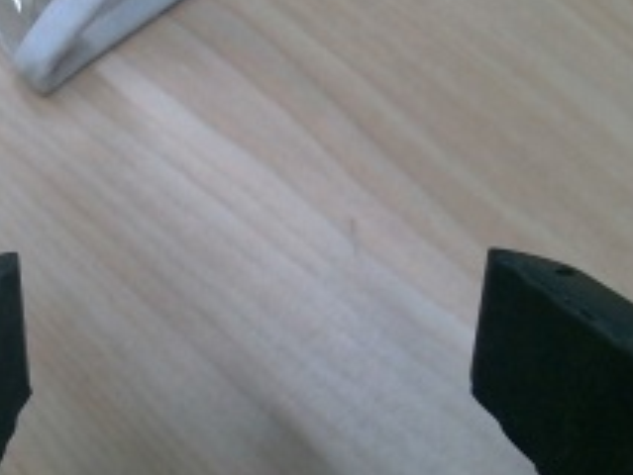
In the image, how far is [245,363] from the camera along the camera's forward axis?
0.133 meters

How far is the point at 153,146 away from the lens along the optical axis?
14.8 centimetres

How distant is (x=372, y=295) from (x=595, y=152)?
8.3 centimetres

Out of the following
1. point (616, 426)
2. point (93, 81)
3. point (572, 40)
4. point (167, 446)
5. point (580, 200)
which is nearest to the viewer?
point (616, 426)

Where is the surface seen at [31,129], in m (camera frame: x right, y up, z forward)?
(-0.065, 0.025, 0.140)

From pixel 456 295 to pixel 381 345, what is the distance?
0.077 ft

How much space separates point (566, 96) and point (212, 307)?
0.123 m

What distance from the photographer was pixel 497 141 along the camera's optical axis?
0.598 ft

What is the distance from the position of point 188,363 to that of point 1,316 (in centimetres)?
5.6

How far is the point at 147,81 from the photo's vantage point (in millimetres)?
155

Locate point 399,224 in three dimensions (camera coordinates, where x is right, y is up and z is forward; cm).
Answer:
(1.9, 0.3, 16.0)

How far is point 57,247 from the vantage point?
130 millimetres

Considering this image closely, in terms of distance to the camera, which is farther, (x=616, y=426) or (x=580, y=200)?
(x=580, y=200)

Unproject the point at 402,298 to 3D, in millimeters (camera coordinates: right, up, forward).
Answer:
(19, -14, 152)

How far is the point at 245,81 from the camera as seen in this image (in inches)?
6.47

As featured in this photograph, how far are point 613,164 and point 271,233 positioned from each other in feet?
0.329

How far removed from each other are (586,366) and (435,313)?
0.242 ft

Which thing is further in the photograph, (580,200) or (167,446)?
(580,200)

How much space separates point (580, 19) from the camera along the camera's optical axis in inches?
8.45

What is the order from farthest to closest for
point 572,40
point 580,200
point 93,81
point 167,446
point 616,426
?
point 572,40
point 580,200
point 93,81
point 167,446
point 616,426

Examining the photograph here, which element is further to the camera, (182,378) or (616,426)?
(182,378)

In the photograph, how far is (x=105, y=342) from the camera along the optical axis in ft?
0.413

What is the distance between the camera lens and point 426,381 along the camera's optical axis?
0.475 ft
